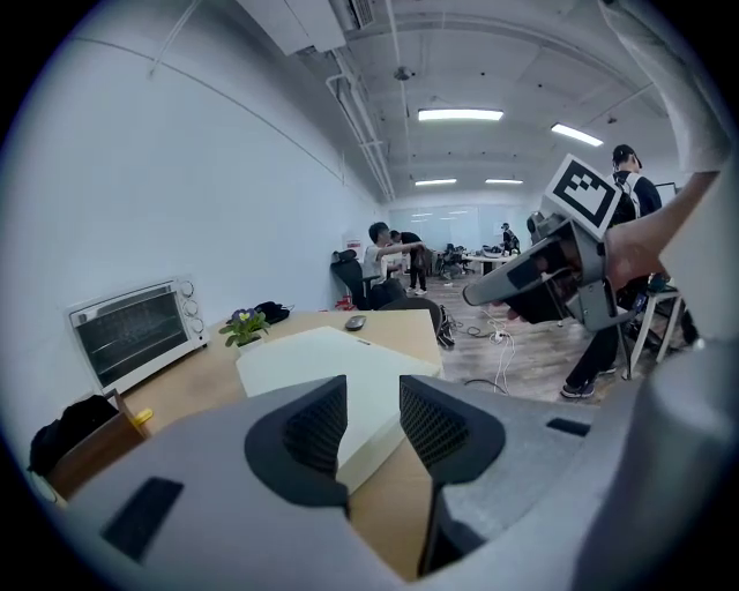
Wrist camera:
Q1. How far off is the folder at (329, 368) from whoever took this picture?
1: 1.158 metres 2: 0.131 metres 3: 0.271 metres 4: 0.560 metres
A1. 3

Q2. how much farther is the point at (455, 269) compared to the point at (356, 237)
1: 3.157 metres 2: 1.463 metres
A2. 2

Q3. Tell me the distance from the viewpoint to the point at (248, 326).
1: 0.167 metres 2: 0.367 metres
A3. 2

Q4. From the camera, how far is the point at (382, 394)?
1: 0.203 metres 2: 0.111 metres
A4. 1

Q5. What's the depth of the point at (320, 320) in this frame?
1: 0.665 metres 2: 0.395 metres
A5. 1

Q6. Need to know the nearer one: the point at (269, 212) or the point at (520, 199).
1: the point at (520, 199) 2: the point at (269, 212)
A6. 2

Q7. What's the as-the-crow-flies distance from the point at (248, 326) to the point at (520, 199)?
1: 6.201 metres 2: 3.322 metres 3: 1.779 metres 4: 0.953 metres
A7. 1

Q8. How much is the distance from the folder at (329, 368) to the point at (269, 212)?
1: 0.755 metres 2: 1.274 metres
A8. 2

